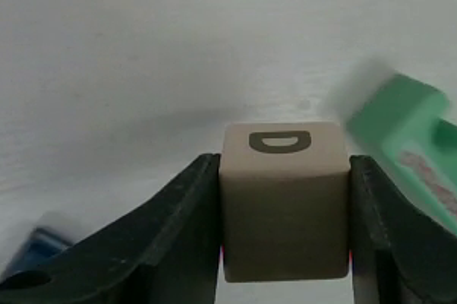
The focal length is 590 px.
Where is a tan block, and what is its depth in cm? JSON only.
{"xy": [284, 171], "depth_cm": 12.8}
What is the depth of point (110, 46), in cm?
20.4
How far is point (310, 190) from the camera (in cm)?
12.9
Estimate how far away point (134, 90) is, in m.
0.210
